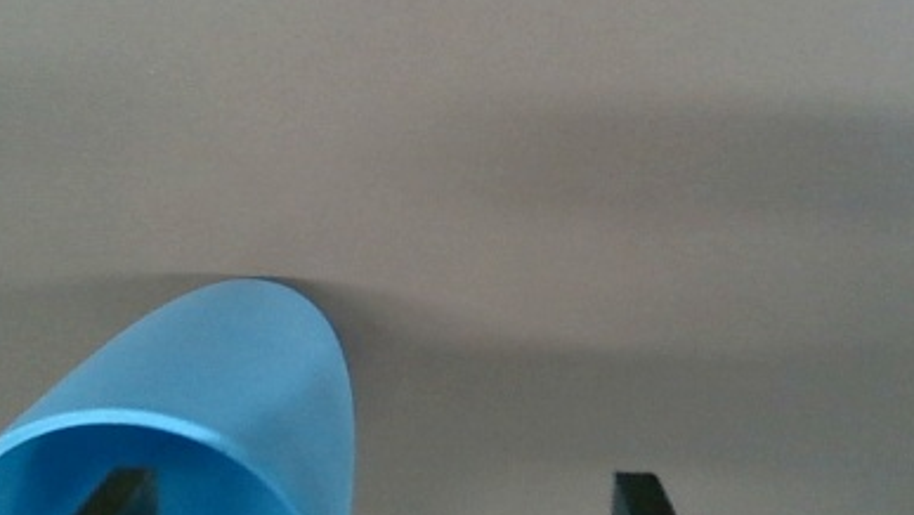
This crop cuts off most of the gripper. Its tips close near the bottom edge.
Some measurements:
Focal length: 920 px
Input: distance left right from fingers to the cup?
a: left 4 centimeters
b: right 4 centimeters
Output: a: left 4 centimeters
Input: wrist view, fingers at the cup, up or down?
a: up
b: down
Output: a: up
Input: What is the remaining forward travel for the fingers to reach the cup?
a: 4 centimeters
b: 1 centimeter
c: 2 centimeters
d: 6 centimeters
Output: c: 2 centimeters
